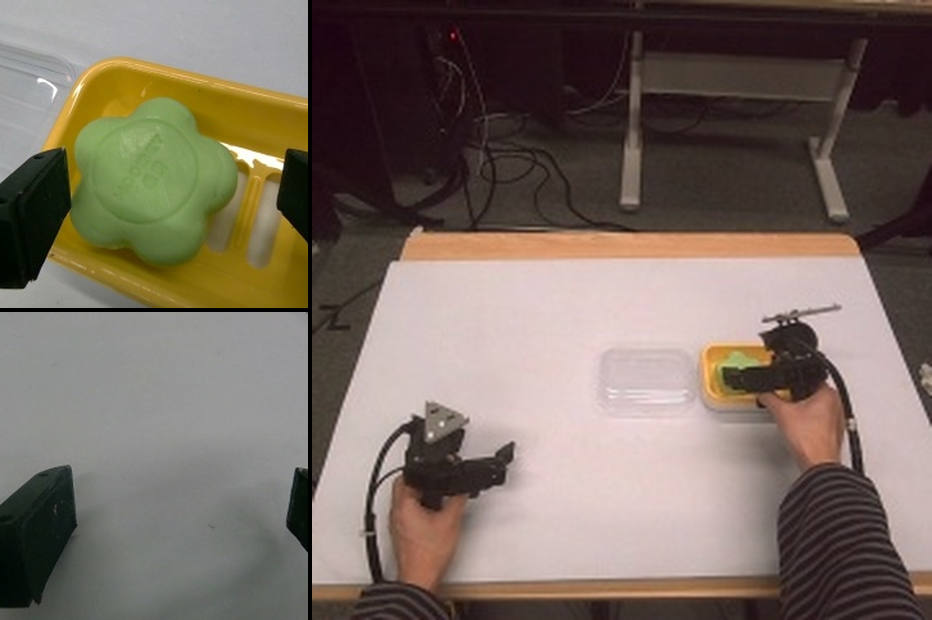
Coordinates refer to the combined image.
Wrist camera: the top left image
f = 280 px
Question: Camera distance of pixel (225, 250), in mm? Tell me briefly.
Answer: The distance from the camera to pixel (225, 250) is 123 millimetres.

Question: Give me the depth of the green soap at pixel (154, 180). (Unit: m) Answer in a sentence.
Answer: The distance between the lens and the green soap at pixel (154, 180) is 0.098 metres.

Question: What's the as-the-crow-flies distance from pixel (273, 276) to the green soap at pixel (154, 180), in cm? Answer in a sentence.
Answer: In the real scene, pixel (273, 276) and the green soap at pixel (154, 180) are separated by 6.8 centimetres, point to point.

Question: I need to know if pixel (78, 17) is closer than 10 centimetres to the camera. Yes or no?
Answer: No

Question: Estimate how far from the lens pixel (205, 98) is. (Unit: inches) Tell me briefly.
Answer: The distance between the lens and pixel (205, 98) is 4.9 inches.

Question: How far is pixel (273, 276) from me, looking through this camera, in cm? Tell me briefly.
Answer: In camera coordinates, pixel (273, 276) has a depth of 11.6 centimetres.

